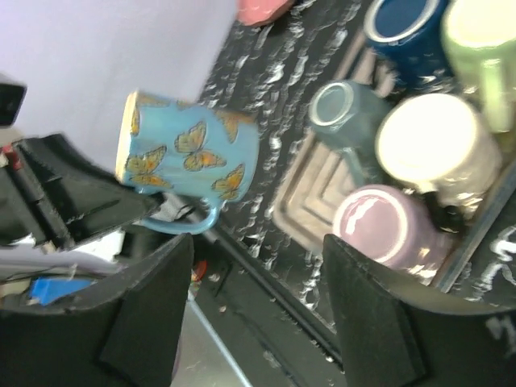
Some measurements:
Pushing a blind up over this picture from the bottom, which disappears first: the mauve mug at 380,221 or the cream mug at 436,145?

the mauve mug

Printing this photo line by line beginning at the top, would the cream mug at 436,145 start printing earlier than the mauve mug at 380,221?

yes

If I tell a helper to swap the butterfly mug at 190,149 with the mauve mug at 380,221, in which direction would they carry the butterfly mug at 190,149 across the image, right or left?

right

If the left and right halves of the photo were swapped, would the mauve mug at 380,221 end up in the left half?

yes

If a visual-servo error is the butterfly mug at 190,149's pixel position minus the cream mug at 436,145's, does the x part of that error point right or left?

left

